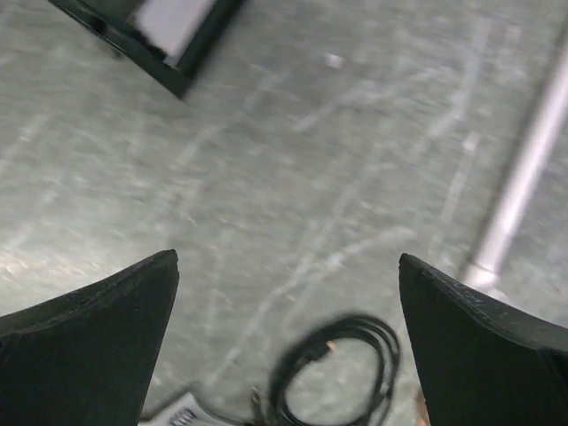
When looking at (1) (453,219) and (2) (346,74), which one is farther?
(1) (453,219)

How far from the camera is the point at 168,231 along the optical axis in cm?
31.6

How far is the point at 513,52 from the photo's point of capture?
38.7 cm

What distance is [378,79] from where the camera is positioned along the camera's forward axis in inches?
13.59

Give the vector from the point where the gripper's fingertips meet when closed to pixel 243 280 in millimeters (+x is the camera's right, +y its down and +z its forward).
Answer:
(-37, 42, 197)

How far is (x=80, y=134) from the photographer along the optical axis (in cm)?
28.2

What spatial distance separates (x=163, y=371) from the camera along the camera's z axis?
13.44 inches

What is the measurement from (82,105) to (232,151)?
0.112 m

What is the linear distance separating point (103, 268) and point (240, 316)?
12.4cm

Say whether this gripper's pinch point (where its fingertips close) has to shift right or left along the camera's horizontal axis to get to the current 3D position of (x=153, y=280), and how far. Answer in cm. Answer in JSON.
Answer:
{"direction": "left", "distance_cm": 4.4}

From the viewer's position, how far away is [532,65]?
398 mm

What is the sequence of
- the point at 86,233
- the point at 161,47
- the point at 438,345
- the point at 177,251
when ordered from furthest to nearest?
the point at 177,251, the point at 86,233, the point at 161,47, the point at 438,345

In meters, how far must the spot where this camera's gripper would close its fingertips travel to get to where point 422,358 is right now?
0.059

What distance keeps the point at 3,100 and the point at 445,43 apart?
36.7 cm

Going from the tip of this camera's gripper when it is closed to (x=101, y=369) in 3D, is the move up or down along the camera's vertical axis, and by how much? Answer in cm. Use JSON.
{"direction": "down", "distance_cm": 2.1}

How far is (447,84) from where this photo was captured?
0.370 m

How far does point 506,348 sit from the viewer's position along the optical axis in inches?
2.72

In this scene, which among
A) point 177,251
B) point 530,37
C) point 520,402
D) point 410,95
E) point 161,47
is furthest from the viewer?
point 530,37

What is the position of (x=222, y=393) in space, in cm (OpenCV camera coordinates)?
(-5.8, 17.2, 36.5)

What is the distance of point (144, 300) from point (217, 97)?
8.63 inches

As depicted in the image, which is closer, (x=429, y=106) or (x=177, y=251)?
(x=177, y=251)

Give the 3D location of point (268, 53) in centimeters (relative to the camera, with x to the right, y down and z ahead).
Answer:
(-1.2, -12.9, 31.0)

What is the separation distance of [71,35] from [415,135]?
0.975 feet

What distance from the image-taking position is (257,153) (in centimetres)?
32.5

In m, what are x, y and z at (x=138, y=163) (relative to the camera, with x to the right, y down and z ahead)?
(-0.111, -0.038, 0.298)

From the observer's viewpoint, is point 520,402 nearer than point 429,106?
Yes

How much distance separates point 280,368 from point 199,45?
29.6 cm
